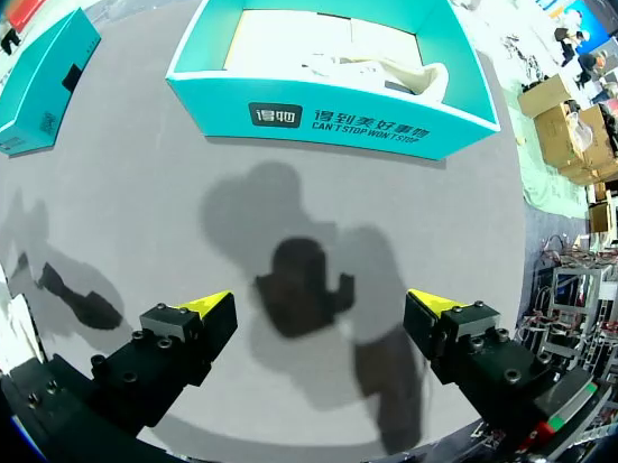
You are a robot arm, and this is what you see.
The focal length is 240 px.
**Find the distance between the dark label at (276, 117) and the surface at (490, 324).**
About 259mm, straight-line.

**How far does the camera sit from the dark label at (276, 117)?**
Its depth is about 238mm.

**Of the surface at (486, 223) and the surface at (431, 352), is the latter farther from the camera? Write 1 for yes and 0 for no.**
0

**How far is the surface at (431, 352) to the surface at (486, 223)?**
About 380mm, straight-line.

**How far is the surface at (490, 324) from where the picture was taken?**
It's roughly 65mm from the lens.

